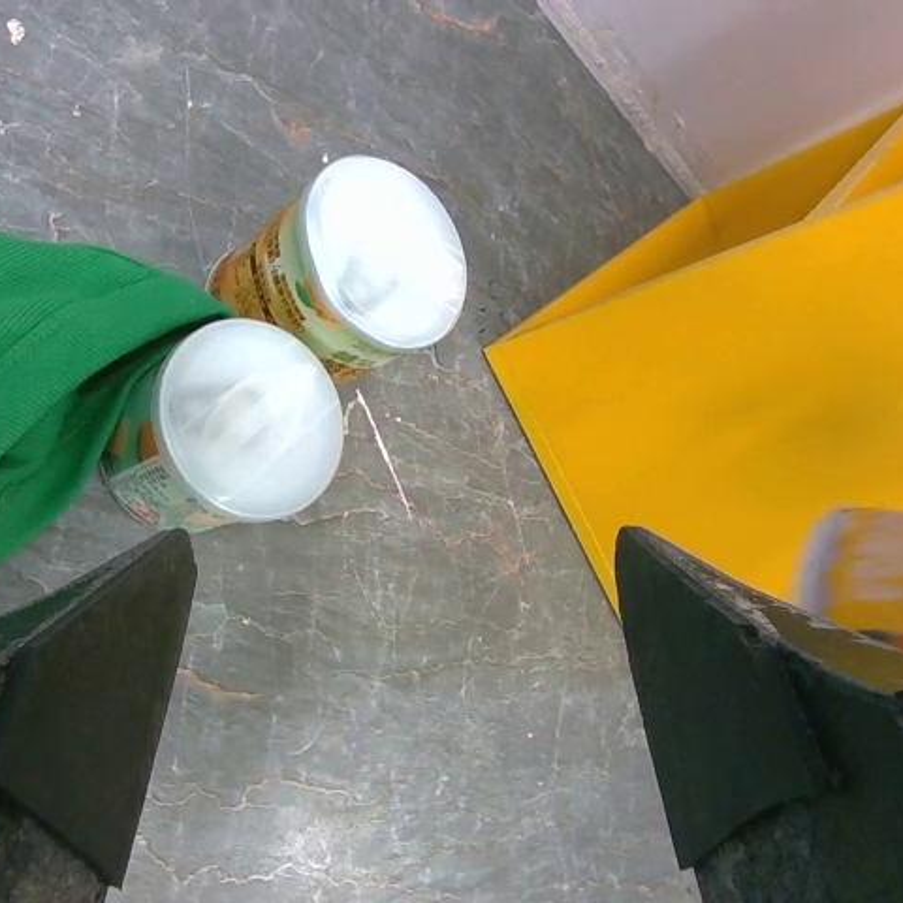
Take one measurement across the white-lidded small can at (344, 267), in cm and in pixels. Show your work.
True span ≈ 6.8 cm
Endpoints: (290, 206), (415, 349)
Span in the image = √((415 − 290)² + (349 − 206)²) = 190 px
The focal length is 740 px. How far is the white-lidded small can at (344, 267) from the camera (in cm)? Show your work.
Depth = focal length × true span / span in the image = 740 × 6.8 / 190 = 26.5 cm
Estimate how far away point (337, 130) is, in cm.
38.4
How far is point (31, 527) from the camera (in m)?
0.231
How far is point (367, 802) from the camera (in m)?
0.321
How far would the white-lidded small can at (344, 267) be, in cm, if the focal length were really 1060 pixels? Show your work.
Depth = focal length × true span / span in the image = 1060 × 6.8 / 190 = 37.9 cm
